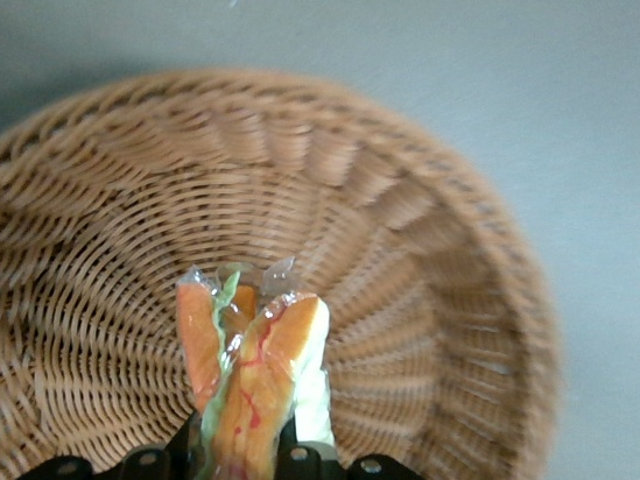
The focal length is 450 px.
- Determine the additional camera distance of the surface at (x=490, y=379) over the surface at (x=102, y=174). Reply in plain English.
- Around 3.2cm deeper.
- does the surface at (x=50, y=479) sit closer to the lens than the surface at (x=188, y=371) does
Return a boolean.
- true
- Is the surface at (x=360, y=135) less than 8cm from the camera? Return a boolean.
- false
- How far into the scene is the surface at (x=107, y=464), counting from the camera? Reply in plain English.
- The depth is 23.7cm.
